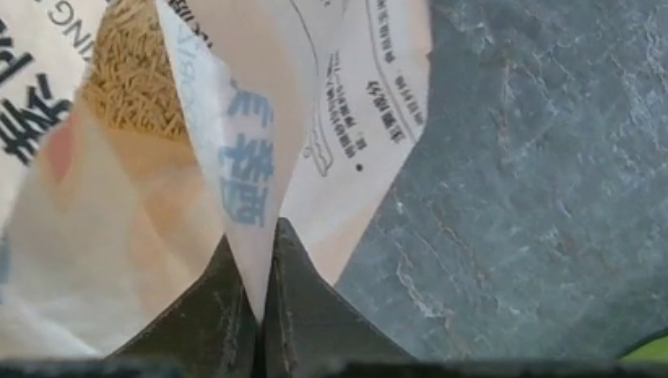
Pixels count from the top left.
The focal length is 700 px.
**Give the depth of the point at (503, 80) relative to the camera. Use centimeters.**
30.9 cm

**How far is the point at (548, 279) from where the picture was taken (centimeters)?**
35.5 cm

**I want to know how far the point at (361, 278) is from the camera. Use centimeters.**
33.8 cm

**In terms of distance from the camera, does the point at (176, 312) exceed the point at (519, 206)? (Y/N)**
N

